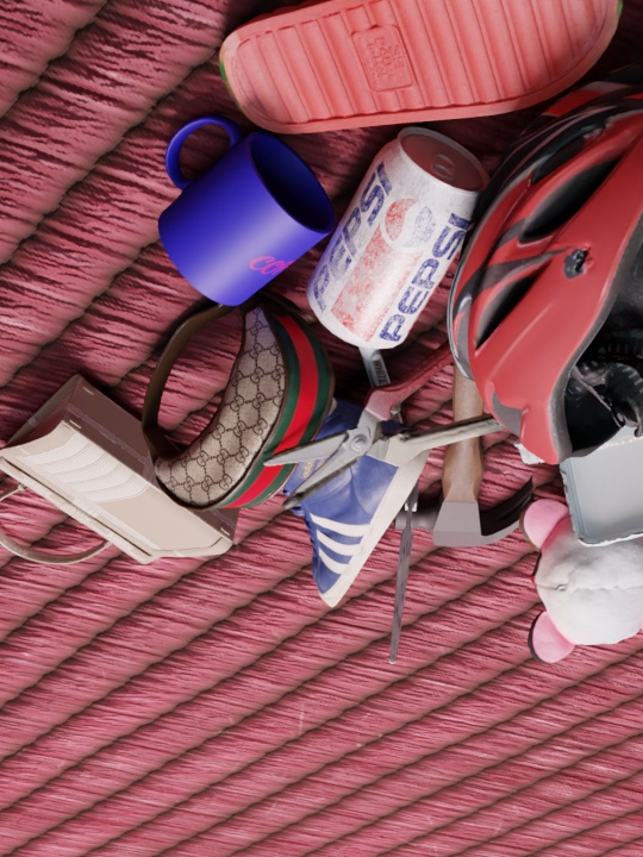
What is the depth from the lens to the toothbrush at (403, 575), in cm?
82.0
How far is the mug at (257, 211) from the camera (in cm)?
71.2
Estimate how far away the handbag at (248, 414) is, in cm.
78.1
